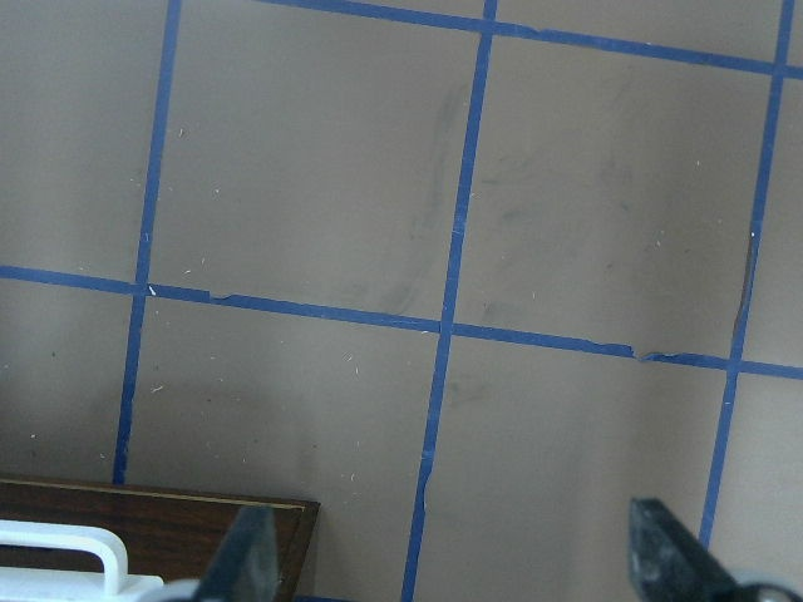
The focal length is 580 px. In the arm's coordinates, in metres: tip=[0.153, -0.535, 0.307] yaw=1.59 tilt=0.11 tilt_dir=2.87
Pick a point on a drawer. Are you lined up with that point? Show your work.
Drawer: at (190, 528)
Spot straight below the gripper: (410, 377)
Error right in the image ~ -0.159 m
Error up in the image ~ -0.095 m
Image right, in the arm's axes = (cos(yaw), sin(yaw)) = (cos(1.59), sin(1.59)) = (-0.019, 1.000)
Image up, in the arm's axes = (-sin(yaw), cos(yaw)) = (-1.000, -0.019)
Move = error right * image right + error up * image up = -0.159 * (-0.019, 1.000) + (-0.095) * (-1.000, -0.019) = (0.098, -0.157) m
Goal = tip + move = (0.153, -0.535) + (0.098, -0.157) = (0.251, -0.692) m
Distance to move = sqrt(0.098**2 + (-0.157)**2) = 0.185 m
Lined up (within 0.02 m)? 0.185 >= 0.02, so no
